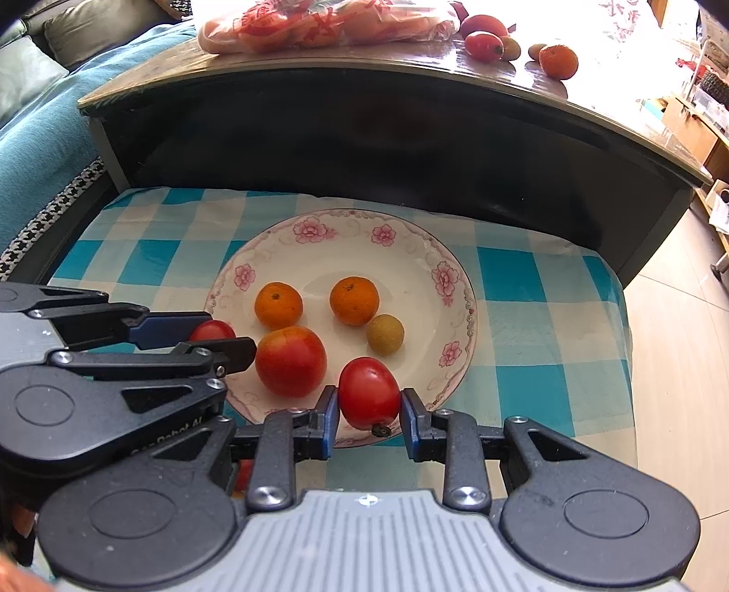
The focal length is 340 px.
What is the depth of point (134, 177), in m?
0.325
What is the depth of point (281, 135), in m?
0.261
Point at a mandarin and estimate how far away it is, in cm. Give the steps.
Position in the image: (353, 298)
Edges: (344, 279), (366, 323)
Size in pixels = √((366 − 344)² + (323 − 279)²) = 49 px
Real size ≈ 3.3 cm
Distance = focal length × real size / size in pixels = 340 × 3.3 / 49 = 22.9 cm
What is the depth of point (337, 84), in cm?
20.6
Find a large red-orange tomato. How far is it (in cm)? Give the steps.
Position in the image: (290, 356)
Edges: (290, 326), (290, 396)
Size in pixels = 396 − 326 = 70 px
Real size ≈ 4.1 cm
Distance = focal length × real size / size in pixels = 340 × 4.1 / 70 = 19.9 cm
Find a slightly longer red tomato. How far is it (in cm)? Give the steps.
Position in the image: (368, 387)
Edges: (359, 357), (376, 425)
Size in pixels = √((376 − 359)² + (425 − 357)²) = 70 px
Real size ≈ 3.0 cm
Distance = focal length × real size / size in pixels = 340 × 3.0 / 70 = 14.6 cm
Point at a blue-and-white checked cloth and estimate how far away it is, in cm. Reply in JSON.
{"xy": [552, 348], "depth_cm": 22.8}
